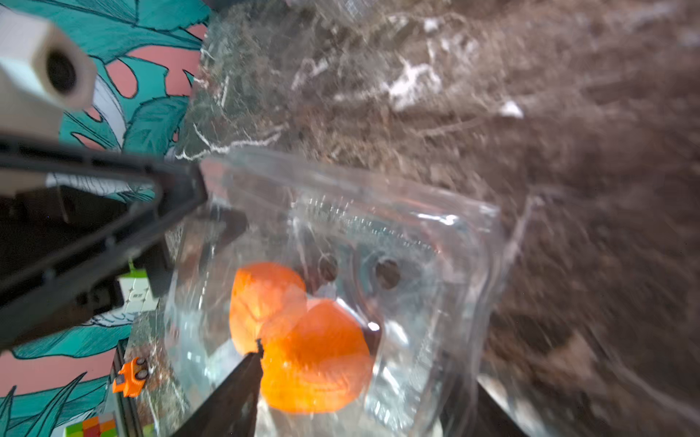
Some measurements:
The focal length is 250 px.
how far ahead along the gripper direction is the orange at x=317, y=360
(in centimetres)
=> about 1.7 cm
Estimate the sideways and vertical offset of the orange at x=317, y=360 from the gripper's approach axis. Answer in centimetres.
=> left by 1.5 cm, down by 2.1 cm
